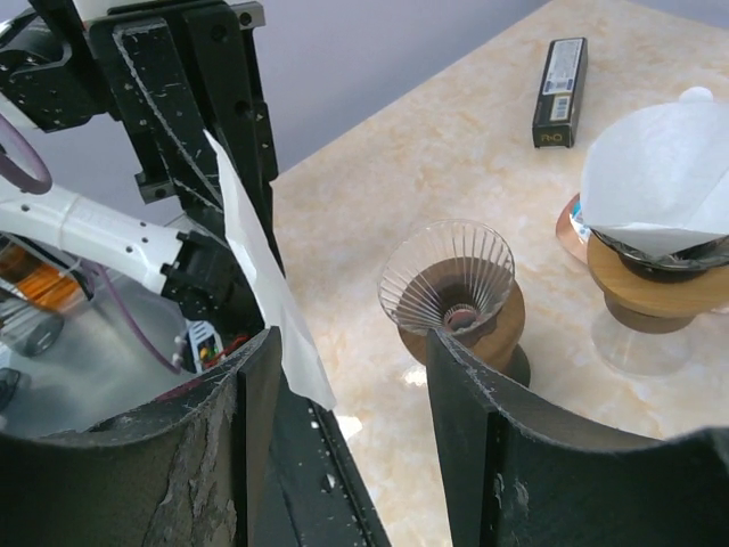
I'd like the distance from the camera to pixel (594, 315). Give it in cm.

45.3

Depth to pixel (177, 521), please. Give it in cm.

6.4

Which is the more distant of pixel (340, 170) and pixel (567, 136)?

pixel (340, 170)

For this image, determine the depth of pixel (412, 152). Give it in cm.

69.2

